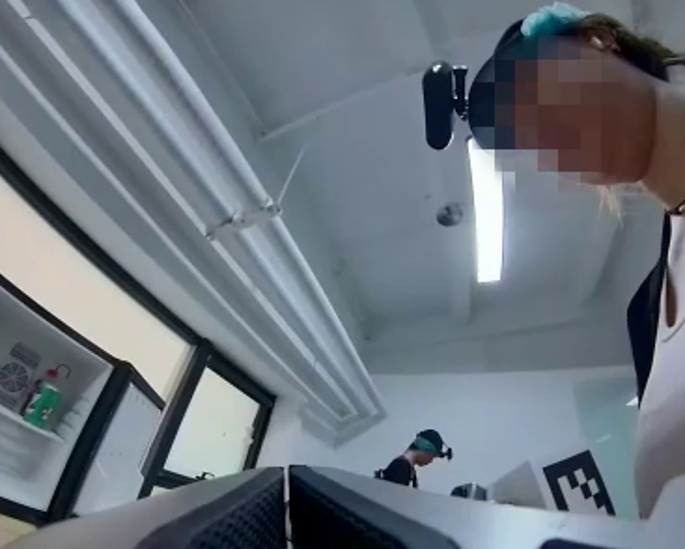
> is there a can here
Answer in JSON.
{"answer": true}
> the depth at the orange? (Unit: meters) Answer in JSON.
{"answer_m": null}
